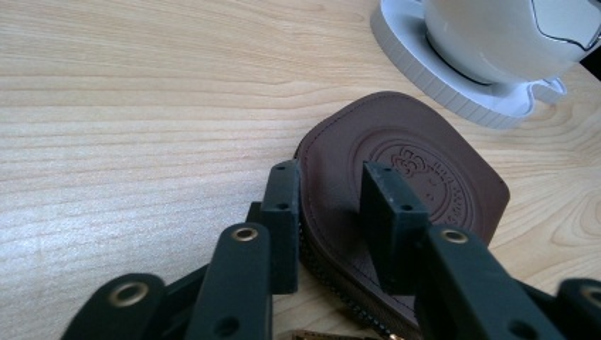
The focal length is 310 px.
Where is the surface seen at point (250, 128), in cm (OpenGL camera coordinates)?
(-2.4, 2.0, -14.5)

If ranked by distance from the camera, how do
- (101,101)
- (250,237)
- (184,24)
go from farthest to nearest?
(184,24)
(101,101)
(250,237)

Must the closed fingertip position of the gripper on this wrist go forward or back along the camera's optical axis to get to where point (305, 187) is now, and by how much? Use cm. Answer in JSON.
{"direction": "back", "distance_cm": 2.0}

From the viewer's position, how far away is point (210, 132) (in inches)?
5.29

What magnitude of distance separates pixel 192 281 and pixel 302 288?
0.191 ft

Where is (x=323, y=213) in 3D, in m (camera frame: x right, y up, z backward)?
(0.007, -0.013, -0.091)

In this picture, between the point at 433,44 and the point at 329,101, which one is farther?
the point at 433,44

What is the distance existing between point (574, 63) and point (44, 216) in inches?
12.58

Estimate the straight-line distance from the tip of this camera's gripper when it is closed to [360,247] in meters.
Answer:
0.029

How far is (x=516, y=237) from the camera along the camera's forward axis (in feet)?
0.590

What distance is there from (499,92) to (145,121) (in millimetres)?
276

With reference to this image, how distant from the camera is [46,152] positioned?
0.334 feet

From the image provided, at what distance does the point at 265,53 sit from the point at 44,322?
157mm

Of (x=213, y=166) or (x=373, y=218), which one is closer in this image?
(x=373, y=218)

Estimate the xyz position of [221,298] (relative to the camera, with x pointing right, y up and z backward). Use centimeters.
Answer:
(-1.3, -2.1, -5.0)

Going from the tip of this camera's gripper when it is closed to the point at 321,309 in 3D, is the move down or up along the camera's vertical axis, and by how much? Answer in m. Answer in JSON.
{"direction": "down", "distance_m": 0.043}

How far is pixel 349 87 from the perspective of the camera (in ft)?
0.653

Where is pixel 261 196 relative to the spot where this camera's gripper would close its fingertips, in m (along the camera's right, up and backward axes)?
(-0.026, -0.003, -0.013)

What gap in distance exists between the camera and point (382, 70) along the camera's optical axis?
23.0 centimetres

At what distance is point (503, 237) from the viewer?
0.574 ft

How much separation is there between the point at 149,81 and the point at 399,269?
0.416ft

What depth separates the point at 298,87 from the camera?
0.177m

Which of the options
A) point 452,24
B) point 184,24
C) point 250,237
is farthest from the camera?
point 452,24

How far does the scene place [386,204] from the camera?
0.248ft

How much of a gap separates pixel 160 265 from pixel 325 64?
157 mm

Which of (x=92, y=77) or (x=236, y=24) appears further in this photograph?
(x=236, y=24)

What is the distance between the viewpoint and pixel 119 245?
0.314 feet
